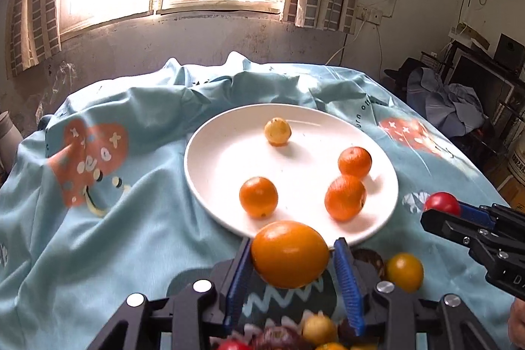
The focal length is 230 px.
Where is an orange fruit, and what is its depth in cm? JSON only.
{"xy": [289, 254], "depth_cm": 10.1}
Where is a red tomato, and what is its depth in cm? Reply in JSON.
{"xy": [442, 201], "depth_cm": 14.5}
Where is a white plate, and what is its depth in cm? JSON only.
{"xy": [229, 151], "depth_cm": 29.2}
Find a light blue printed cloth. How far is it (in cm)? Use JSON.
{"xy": [97, 217], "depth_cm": 18.2}
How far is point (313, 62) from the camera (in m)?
1.073
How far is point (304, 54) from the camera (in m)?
1.020
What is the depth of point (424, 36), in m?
1.069
